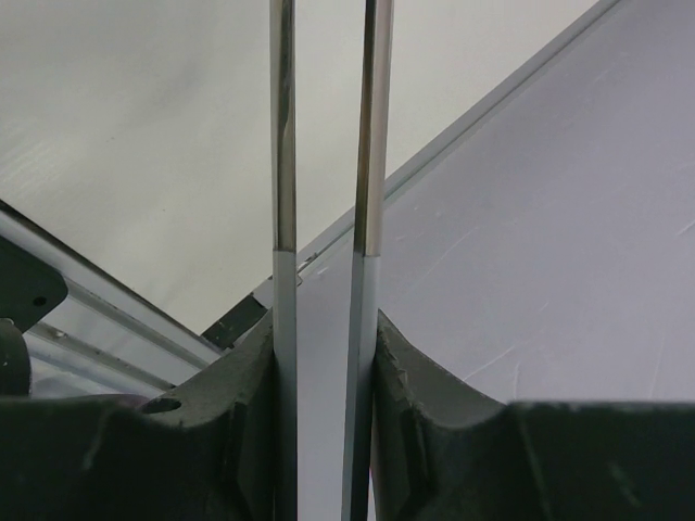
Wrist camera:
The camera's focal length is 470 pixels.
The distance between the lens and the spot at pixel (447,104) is 36.7 centimetres.
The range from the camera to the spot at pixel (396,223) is 46.9 centimetres.
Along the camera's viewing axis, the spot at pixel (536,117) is 47.9 centimetres out.
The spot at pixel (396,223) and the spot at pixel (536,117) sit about 17.8 centimetres from each other.
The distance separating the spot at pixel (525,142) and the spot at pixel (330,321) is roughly 26.1 centimetres.
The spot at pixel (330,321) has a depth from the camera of 43.8 centimetres.
